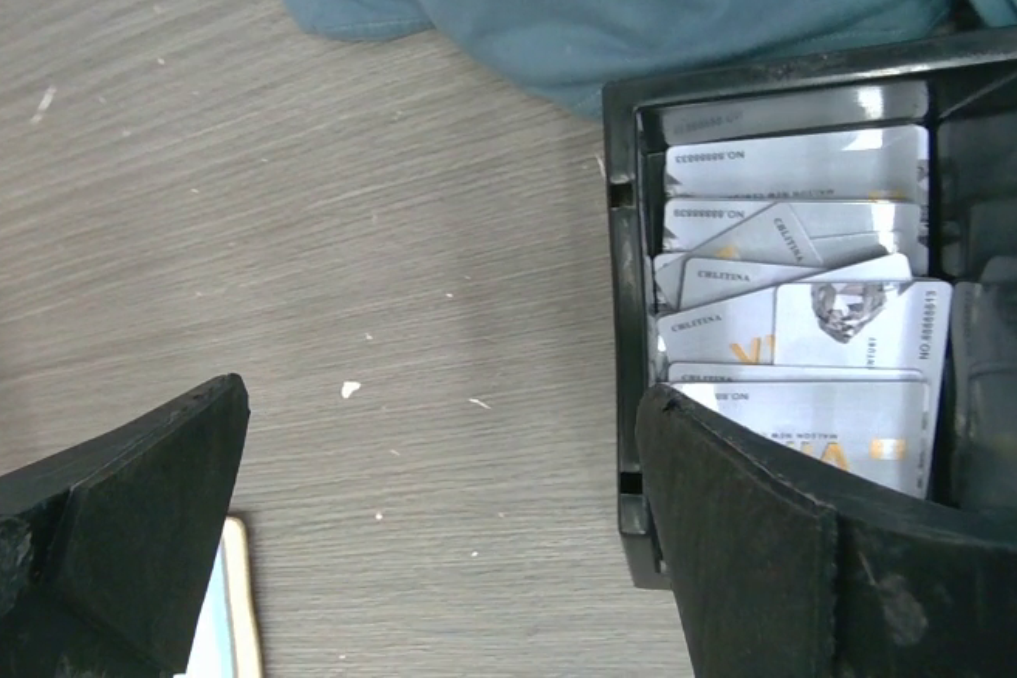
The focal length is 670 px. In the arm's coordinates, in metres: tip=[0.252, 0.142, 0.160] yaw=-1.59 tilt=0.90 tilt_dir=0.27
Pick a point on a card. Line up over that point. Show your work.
Card: pixel (849, 421)
Where the gripper would land: (558, 348)
Gap right in the image ≈ 0.109 m
Gap up in the image ≈ -0.023 m
Image right, in the arm's axes = (cos(yaw), sin(yaw)) = (cos(-1.59), sin(-1.59)) = (-0.019, -1.000)
Image up, in the arm's axes = (-sin(yaw), cos(yaw)) = (1.000, -0.019)
Move = gap right × image right + gap up × image up = 0.109 × (-0.019, -1.000) + (-0.023) × (1.000, -0.019) = (-0.025, -0.109) m
Goal = tip + move = (0.252, 0.142) + (-0.025, -0.109) = (0.227, 0.033) m
Distance to move = √((-0.025)² + (-0.109)²) = 0.112 m
Lined up before moving (within 0.02 m)? 0.112 ≥ 0.02, so no
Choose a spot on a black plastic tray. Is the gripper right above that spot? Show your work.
Black plastic tray: pixel (986, 85)
Where the gripper would land: (558, 348)
Gap right in the image ≈ 0.133 m
Gap up in the image ≈ 0.083 m
Image right, in the arm's axes = (cos(yaw), sin(yaw)) = (cos(-1.59), sin(-1.59)) = (-0.019, -1.000)
Image up, in the arm's axes = (-sin(yaw), cos(yaw)) = (1.000, -0.019)
Move = gap right × image right + gap up × image up = 0.133 × (-0.019, -1.000) + 0.083 × (1.000, -0.019) = (0.080, -0.135) m
Goal = tip + move = (0.252, 0.142) + (0.080, -0.135) = (0.332, 0.007) m
Distance to move = √(0.080² + (-0.135)²) = 0.157 m
Lined up (within 0.02 m)? 0.157 ≥ 0.02, so no
